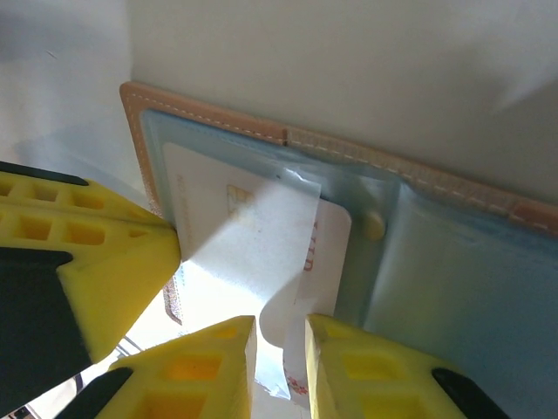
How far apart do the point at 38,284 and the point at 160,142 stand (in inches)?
1.81

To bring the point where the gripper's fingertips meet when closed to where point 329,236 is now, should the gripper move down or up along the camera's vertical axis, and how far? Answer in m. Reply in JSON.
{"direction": "up", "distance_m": 0.028}

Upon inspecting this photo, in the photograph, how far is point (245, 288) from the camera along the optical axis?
10.4 centimetres

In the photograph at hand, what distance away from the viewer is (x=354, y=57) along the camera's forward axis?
0.06 m

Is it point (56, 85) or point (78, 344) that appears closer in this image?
point (78, 344)

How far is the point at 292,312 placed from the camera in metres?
0.10

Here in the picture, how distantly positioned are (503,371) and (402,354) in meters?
0.02

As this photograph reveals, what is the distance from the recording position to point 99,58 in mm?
102

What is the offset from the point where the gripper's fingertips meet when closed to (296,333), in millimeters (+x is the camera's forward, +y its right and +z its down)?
(5, 4, 2)

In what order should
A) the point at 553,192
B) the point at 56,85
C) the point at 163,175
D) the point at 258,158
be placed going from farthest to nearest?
the point at 56,85 → the point at 163,175 → the point at 258,158 → the point at 553,192

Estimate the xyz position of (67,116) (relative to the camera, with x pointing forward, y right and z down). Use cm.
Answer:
(13.3, -8.2, -3.6)

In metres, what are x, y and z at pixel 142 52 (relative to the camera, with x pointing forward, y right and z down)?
(0.090, -0.036, -0.041)

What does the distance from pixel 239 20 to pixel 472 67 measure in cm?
4.5

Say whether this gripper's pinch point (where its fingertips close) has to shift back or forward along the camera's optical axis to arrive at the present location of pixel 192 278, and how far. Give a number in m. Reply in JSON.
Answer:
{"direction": "forward", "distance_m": 0.029}

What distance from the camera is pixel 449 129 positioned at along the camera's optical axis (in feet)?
0.18

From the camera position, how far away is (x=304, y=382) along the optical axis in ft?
0.36

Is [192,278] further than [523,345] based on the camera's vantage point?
Yes

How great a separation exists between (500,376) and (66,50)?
0.15 meters

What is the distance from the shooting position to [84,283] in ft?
0.28

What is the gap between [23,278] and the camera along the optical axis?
7.8cm

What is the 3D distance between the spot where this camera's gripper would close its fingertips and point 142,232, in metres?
0.05

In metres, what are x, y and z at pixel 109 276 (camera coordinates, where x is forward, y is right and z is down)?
(0.091, -0.045, 0.018)

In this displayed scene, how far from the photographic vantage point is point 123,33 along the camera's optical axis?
9.1cm

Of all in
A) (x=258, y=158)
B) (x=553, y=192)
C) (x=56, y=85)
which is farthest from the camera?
(x=56, y=85)

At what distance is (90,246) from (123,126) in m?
0.04

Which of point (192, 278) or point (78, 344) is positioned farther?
point (192, 278)

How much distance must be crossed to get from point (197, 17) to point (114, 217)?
0.06 m
